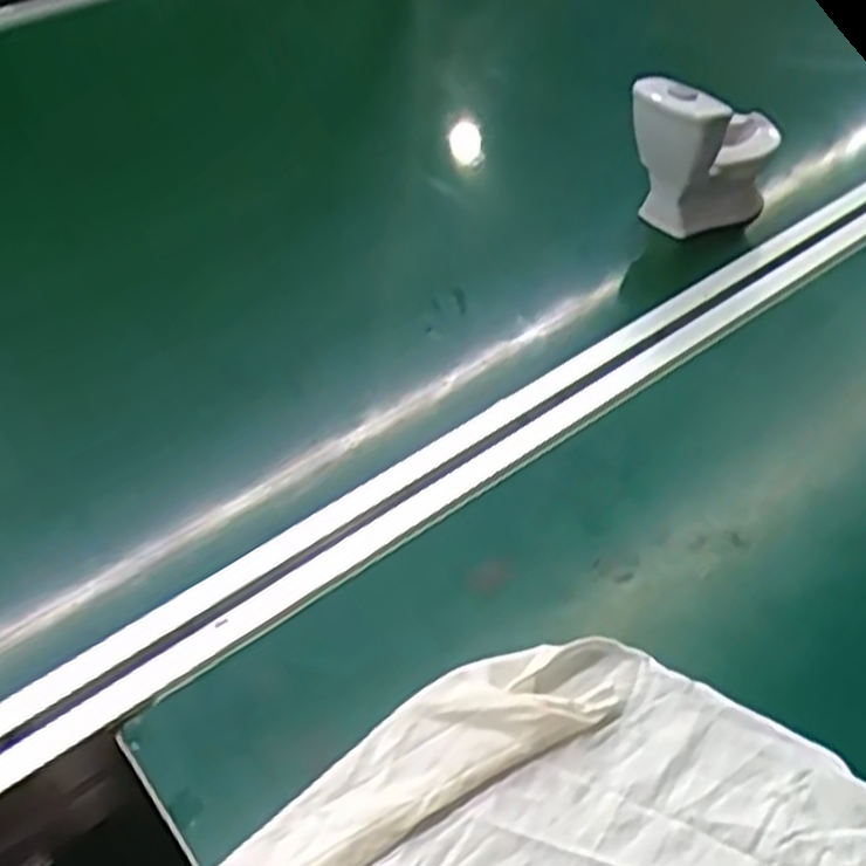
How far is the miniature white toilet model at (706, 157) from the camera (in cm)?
62.3
